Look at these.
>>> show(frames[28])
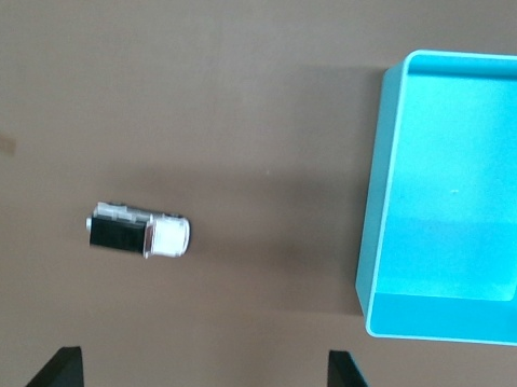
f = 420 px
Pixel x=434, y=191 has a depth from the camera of 55.6cm.
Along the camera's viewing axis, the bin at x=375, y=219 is 49.4cm out.
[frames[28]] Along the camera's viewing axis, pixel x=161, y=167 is 55.1cm out.
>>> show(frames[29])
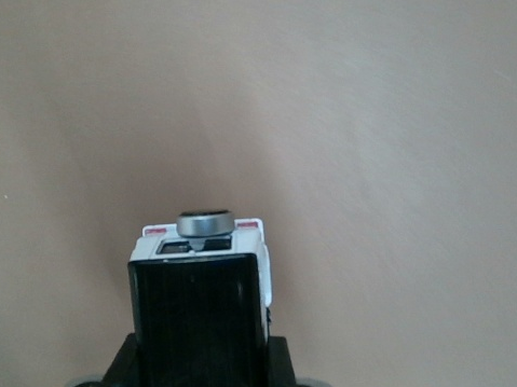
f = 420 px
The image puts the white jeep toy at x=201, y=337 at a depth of 13.9cm.
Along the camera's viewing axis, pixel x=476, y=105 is 22.4cm out.
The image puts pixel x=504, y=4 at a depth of 21.9cm.
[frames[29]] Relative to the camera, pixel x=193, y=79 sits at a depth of 22.5cm.
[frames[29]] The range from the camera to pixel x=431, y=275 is 23.4cm.
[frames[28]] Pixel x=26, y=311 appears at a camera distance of 59.5cm.
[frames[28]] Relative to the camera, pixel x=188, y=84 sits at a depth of 52.7cm.
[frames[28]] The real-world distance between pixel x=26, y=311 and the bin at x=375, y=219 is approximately 51.4cm.
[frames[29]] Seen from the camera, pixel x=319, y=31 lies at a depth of 22.2cm.
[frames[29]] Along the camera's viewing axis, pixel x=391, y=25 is 22.1cm out.
